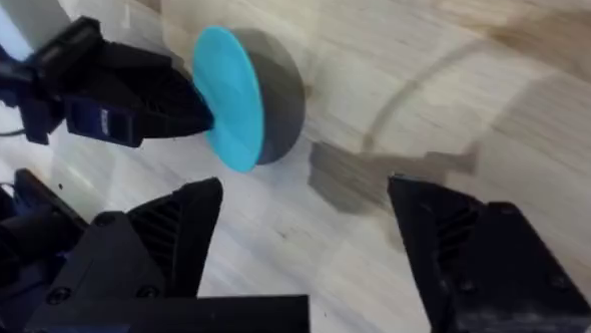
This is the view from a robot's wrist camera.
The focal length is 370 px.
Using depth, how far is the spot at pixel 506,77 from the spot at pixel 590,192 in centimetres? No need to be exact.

8

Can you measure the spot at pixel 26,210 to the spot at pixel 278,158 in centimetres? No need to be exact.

42

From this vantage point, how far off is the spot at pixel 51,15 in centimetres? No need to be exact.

28

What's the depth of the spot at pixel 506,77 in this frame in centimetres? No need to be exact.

22

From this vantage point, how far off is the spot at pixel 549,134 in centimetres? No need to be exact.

22

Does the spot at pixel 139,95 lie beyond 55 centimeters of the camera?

No.

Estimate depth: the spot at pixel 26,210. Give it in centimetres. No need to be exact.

52

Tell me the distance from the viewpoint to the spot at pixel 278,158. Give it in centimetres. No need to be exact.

31

